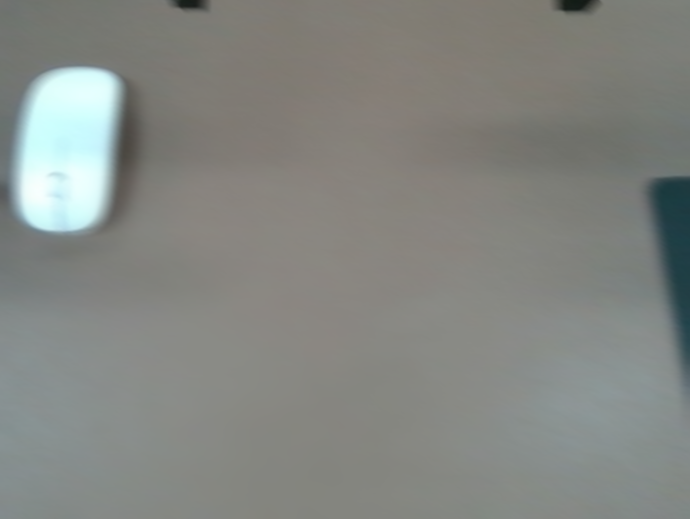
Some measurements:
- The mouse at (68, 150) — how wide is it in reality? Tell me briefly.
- Best guess: 6.0 centimetres.
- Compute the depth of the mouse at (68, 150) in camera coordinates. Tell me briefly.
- About 37.4 centimetres.
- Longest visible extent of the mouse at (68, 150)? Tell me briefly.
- 11.0 centimetres end to end.
